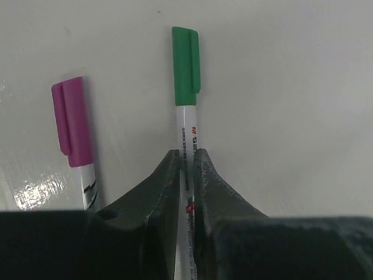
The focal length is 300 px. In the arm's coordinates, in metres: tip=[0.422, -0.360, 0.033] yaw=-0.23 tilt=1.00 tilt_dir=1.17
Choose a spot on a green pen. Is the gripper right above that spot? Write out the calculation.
Green pen: at (184, 141)
Spot straight below the gripper: (185, 155)
Offset right in the image ≈ 0.000 m
Offset up in the image ≈ 0.007 m
Image right, in the arm's axes = (cos(yaw), sin(yaw)) = (cos(-0.23), sin(-0.23)) = (0.974, -0.228)
Image up, in the arm's axes = (-sin(yaw), cos(yaw)) = (0.228, 0.974)
Move = offset right · image right + offset up · image up = 0.000 · (0.974, -0.228) + 0.007 · (0.228, 0.974) = (0.002, 0.007) m
New position = tip + move = (0.422, -0.360) + (0.002, 0.007) = (0.424, -0.353) m
Distance to move = √(0.002² + 0.007²) = 0.007 m
Lined up (within 0.02 m)? 0.007 < 0.02, so yes
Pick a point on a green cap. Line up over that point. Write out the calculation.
Green cap: at (186, 67)
Spot straight below the gripper: (185, 155)
Offset right in the image ≈ -0.001 m
Offset up in the image ≈ 0.044 m
Image right, in the arm's axes = (cos(yaw), sin(yaw)) = (cos(-0.23), sin(-0.23)) = (0.974, -0.228)
Image up, in the arm's axes = (-sin(yaw), cos(yaw)) = (0.228, 0.974)
Move = offset right · image right + offset up · image up = -0.001 · (0.974, -0.228) + 0.044 · (0.228, 0.974) = (0.009, 0.043) m
New position = tip + move = (0.422, -0.360) + (0.009, 0.043) = (0.431, -0.317) m
Distance to move = √(0.009² + 0.043²) = 0.044 m
Lined up before the move (within 0.02 m)? 0.044 ≥ 0.02, so no
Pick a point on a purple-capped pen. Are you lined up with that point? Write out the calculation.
Purple-capped pen: at (74, 128)
Spot straight below the gripper: (185, 155)
Offset right in the image ≈ -0.052 m
Offset up in the image ≈ 0.012 m
Image right, in the arm's axes = (cos(yaw), sin(yaw)) = (cos(-0.23), sin(-0.23)) = (0.974, -0.228)
Image up, in the arm's axes = (-sin(yaw), cos(yaw)) = (0.228, 0.974)
Move = offset right · image right + offset up · image up = -0.052 · (0.974, -0.228) + 0.012 · (0.228, 0.974) = (-0.048, 0.024) m
New position = tip + move = (0.422, -0.360) + (-0.048, 0.024) = (0.374, -0.336) m
Distance to move = √((-0.048)² + 0.024²) = 0.054 m
Lined up (within 0.02 m)? 0.054 ≥ 0.02, so no
